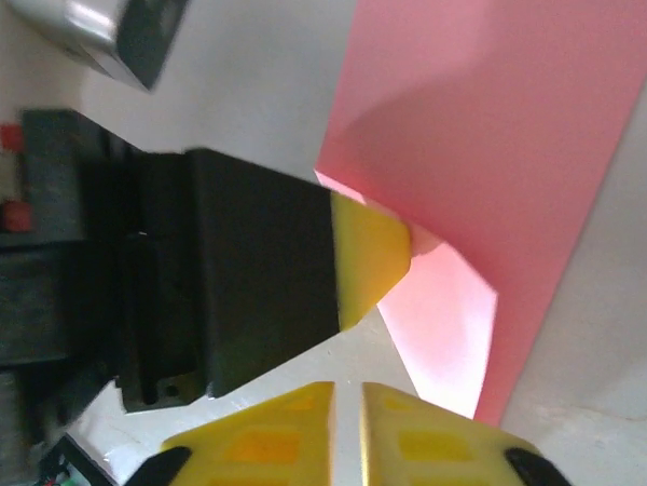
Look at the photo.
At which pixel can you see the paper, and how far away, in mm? [507, 132], 134mm
